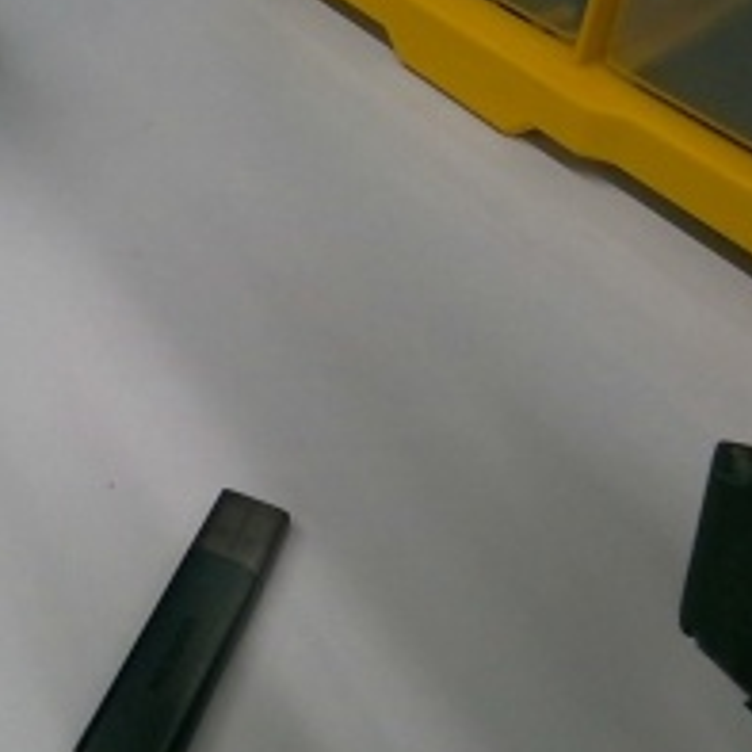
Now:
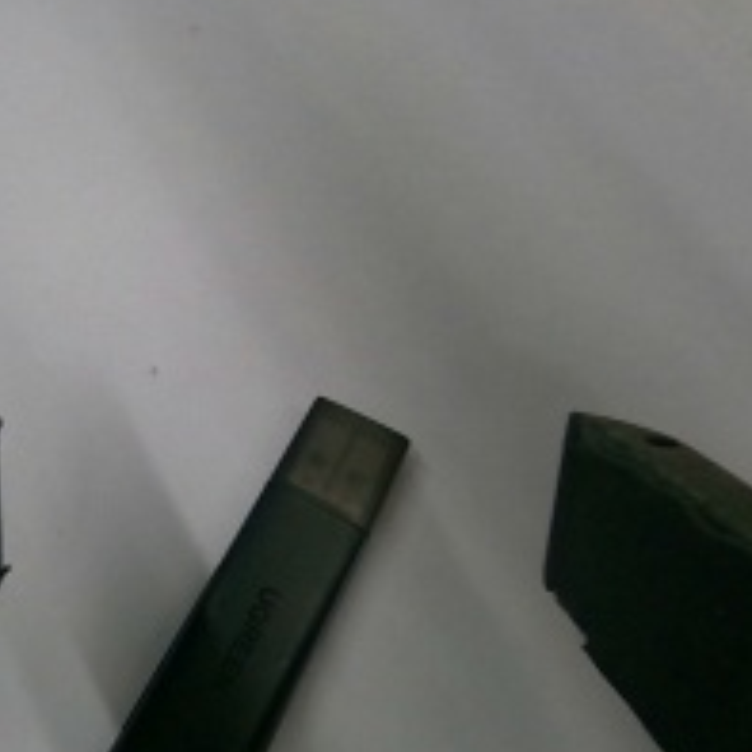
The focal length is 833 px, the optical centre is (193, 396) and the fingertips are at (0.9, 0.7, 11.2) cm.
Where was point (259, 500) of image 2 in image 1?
[182, 562]
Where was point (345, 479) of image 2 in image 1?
[243, 542]
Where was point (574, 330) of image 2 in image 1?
[411, 437]
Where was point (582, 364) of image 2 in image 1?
[418, 460]
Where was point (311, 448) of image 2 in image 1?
[218, 524]
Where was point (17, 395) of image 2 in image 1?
[10, 509]
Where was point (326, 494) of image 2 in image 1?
[229, 553]
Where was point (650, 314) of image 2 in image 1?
[465, 424]
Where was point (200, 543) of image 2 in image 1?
[144, 600]
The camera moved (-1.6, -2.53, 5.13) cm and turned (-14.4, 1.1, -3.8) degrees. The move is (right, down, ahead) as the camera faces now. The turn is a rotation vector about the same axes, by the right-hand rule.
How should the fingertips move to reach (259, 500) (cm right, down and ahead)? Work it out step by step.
In image 1: (182, 562)
Lens distortion: small
Without the rotation = (182, 562) rotated by (14.4, -1.1, 3.8) degrees = (162, 349)
Disparity in y = 349 - 500 = -151 px
Pixels from centre = 349 - 396 = -47 px
Depth = (focal length * move down - pixels from centre * move ahead) / disparity = (833 * (-2.53) - (-47) * 5.13) / (-151) = (-2107.49 - (-241.11)) / (-151) = -1866.38 / (-151) = 12.4 cm
Right of the camera = (x - centre x) * depth / focal length = (259 - 193) * 12.4 / 833 = 1.0 cm
Down from the camera = (y - centre y) * depth / focal length = (500 - 396) * 12.4 / 833 = 1.5 cm
From the fingertips = (right, down, depth) - fingertips = (1.0, 1.5, 12.4) - (0.9, 0.7, 11.2) = (0.1, 0.8, 1.2) cm
Is that point where the fingertips would close? maybe
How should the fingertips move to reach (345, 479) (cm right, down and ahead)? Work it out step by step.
In image 1: (243, 542)
Lens distortion: small
Without the rotation = (243, 542) rotated by (14.4, -1.1, 3.8) degrees = (224, 334)
Disparity in y = 334 - 479 = -145 px
Pixels from centre = 334 - 396 = -62 px
Depth = (focal length * move down - pixels from centre * move ahead) / disparity = (833 * (-2.53) - (-62) * 5.13) / (-145) = (-2107.49 - (-318.06)) / (-145) = -1789.43 / (-145) = 12.3 cm
Right of the camera = (x - centre x) * depth / focal length = (345 - 193) * 12.3 / 833 = 2.2 cm
Down from the camera = (y - centre y) * depth / focal length = (479 - 396) * 12.3 / 833 = 1.2 cm
From the fingertips = (right, down, depth) - fingertips = (2.2, 1.2, 12.3) - (0.9, 0.7, 11.2) = (1.3, 0.5, 1.1) cm
Is that point where the fingertips would close? maybe
